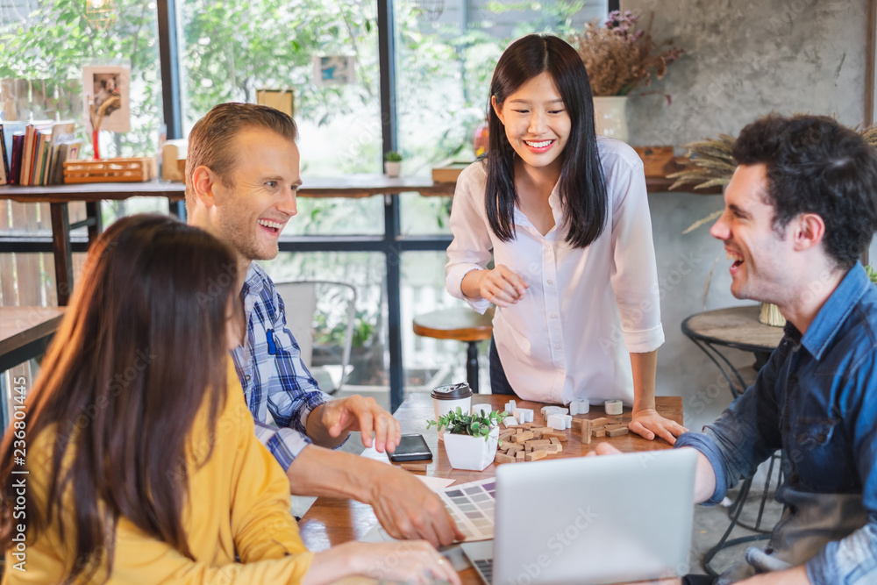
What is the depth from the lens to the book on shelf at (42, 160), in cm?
368.4
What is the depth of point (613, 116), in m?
3.308
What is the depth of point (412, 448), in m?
1.675
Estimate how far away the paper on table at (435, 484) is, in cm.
154.9
